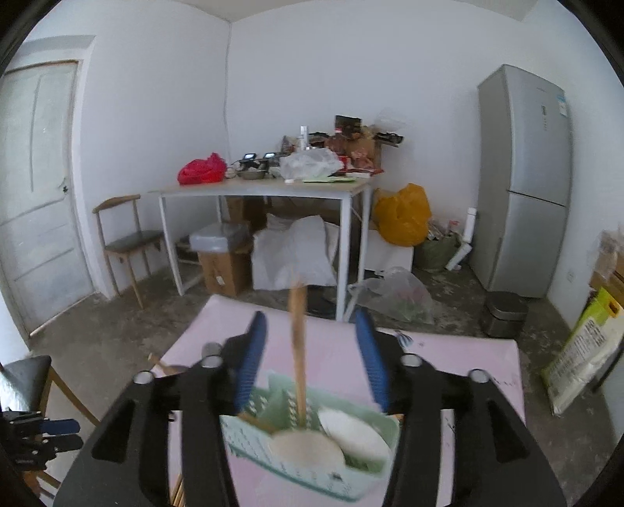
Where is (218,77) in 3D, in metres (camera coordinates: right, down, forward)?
(-0.974, -1.942, 1.918)

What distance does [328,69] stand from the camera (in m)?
1.669

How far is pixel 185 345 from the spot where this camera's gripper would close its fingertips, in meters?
0.410

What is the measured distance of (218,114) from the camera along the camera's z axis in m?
2.094

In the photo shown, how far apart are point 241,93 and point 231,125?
383 millimetres

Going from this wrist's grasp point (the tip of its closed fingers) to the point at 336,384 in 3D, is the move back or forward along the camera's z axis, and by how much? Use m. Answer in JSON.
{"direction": "forward", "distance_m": 0.220}

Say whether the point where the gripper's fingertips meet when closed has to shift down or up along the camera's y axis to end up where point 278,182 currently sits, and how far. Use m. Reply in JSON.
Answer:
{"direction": "up", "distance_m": 0.348}

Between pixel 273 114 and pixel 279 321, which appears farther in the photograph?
pixel 273 114

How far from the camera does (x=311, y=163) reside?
0.912 meters

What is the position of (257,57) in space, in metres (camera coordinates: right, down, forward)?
(-0.545, -2.101, 1.817)

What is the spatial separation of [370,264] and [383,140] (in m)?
0.956

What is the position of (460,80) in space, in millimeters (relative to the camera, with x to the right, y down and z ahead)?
(1271, -1489, 1298)

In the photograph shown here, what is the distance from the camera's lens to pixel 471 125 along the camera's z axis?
1.422m

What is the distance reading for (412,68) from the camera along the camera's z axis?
141.8 centimetres

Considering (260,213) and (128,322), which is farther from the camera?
(260,213)

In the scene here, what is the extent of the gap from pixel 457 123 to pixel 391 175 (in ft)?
2.537

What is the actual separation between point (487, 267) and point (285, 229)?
1.474 metres

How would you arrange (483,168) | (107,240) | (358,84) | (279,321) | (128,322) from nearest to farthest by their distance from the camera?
(279,321) < (128,322) < (107,240) < (483,168) < (358,84)

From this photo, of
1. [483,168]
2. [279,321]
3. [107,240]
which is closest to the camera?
[279,321]

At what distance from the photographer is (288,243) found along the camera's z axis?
150.2cm

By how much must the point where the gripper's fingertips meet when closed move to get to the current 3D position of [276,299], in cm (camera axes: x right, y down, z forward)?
(-19.9, 21.8, 131.3)

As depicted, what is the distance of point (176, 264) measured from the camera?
54.51 inches

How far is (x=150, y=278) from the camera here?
1.651 metres

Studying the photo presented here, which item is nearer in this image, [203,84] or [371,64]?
[371,64]

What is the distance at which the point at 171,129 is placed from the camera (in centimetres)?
162.8

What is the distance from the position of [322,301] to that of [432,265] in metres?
0.927

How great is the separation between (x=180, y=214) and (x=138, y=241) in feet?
2.289
